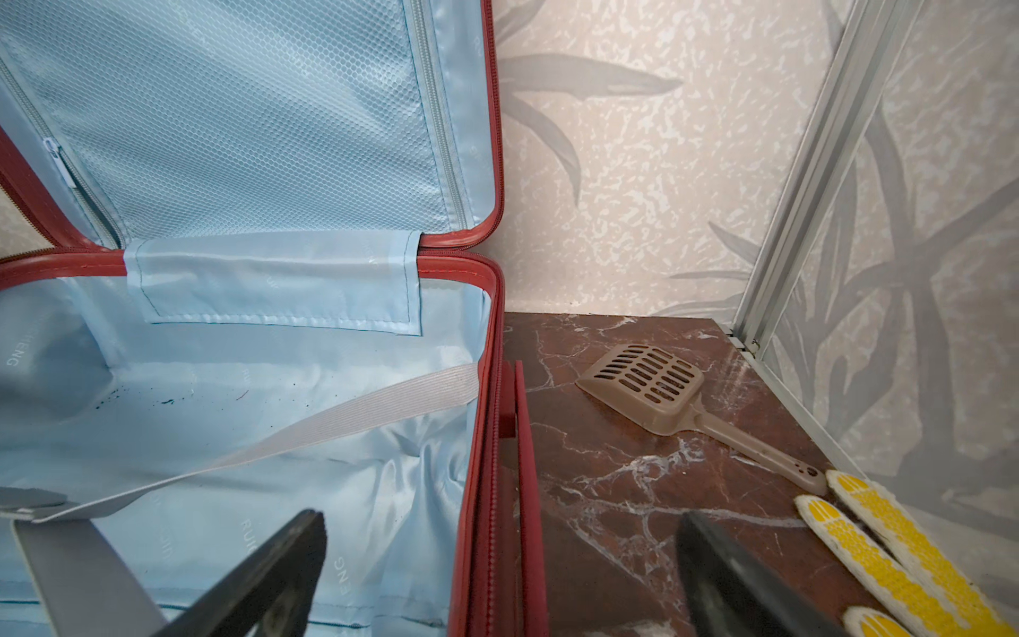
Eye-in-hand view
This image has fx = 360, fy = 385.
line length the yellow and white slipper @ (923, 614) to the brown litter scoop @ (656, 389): 180 mm
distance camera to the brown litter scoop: 321 mm
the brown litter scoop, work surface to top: 24 mm
